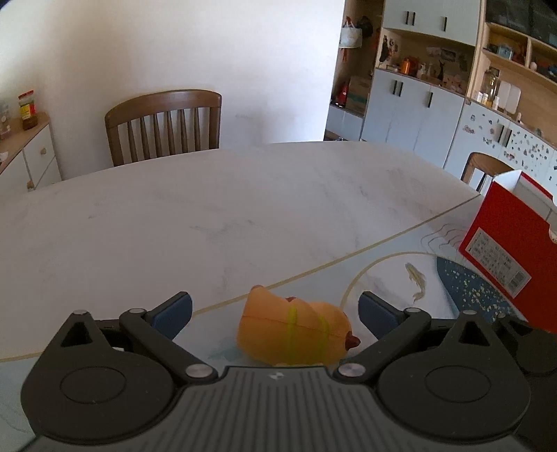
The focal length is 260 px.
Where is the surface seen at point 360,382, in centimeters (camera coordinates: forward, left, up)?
(5.4, -2.0, -3.7)

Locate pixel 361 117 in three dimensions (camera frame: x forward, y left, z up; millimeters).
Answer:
(2477, -905, 1197)

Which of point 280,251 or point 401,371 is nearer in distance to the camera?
point 401,371

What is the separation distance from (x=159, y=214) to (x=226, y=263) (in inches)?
4.33

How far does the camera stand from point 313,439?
37 millimetres

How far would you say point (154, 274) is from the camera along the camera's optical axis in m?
0.21

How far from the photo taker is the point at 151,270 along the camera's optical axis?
21.8cm

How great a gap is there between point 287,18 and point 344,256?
1.10 m

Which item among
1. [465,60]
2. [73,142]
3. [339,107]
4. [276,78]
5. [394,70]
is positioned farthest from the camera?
[339,107]

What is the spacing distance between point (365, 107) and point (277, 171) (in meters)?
2.49

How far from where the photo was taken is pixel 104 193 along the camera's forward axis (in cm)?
30.5

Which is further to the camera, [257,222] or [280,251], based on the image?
[257,222]

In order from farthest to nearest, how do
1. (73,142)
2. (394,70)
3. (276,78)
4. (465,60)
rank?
(394,70) > (465,60) > (276,78) > (73,142)

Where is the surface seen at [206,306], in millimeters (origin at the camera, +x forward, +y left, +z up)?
(196, 55, -60)

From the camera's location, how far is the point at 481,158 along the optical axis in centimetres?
75.4

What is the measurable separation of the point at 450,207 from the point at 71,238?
563 millimetres

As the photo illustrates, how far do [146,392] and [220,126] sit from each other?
1050 mm

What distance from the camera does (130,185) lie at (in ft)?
1.07

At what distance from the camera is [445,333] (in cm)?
7.6

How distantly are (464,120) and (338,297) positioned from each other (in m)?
2.13

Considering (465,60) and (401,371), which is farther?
(465,60)

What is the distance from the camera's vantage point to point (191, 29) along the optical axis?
2.364 feet

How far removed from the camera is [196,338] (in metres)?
0.17
